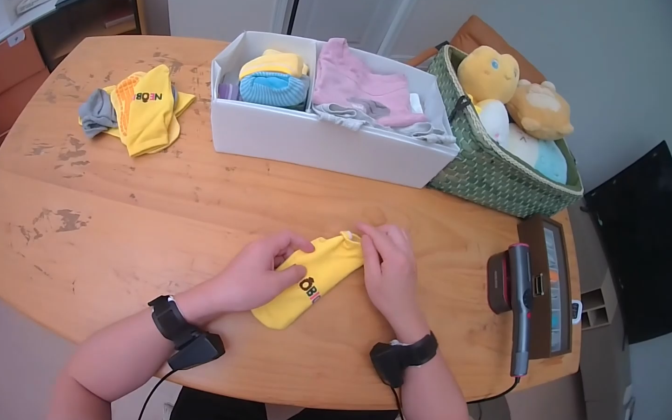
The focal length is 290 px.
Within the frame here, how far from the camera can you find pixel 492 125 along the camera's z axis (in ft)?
1.60

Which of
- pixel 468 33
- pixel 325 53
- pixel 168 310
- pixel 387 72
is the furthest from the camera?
pixel 468 33

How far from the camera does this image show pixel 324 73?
1.319 ft

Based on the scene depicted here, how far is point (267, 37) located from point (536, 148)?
60.4cm

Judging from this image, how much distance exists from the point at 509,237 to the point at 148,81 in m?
0.81

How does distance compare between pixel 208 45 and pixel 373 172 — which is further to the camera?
pixel 208 45

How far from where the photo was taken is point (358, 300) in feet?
1.29

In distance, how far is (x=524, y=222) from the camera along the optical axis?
1.936 ft

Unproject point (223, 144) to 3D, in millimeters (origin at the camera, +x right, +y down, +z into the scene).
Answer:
(-176, -106, 422)

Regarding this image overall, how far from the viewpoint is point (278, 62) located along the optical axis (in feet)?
1.26

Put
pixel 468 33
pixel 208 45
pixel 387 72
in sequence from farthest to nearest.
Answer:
pixel 468 33, pixel 208 45, pixel 387 72

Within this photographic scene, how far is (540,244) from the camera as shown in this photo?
1.685ft

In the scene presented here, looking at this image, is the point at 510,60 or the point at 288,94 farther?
the point at 510,60

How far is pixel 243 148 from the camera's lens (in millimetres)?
432

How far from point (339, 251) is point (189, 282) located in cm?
21.4

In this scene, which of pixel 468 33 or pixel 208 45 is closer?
pixel 208 45

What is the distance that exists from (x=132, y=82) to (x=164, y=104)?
11.5 cm

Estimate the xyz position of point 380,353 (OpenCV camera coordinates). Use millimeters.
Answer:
(62, 187, 340)

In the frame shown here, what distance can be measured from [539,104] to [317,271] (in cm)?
57.6

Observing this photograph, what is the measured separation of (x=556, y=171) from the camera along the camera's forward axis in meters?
0.51

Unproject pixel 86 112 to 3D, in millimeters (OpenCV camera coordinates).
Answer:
(-438, -182, 344)

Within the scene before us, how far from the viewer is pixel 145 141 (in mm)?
375

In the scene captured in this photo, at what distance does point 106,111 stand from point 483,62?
28.83 inches
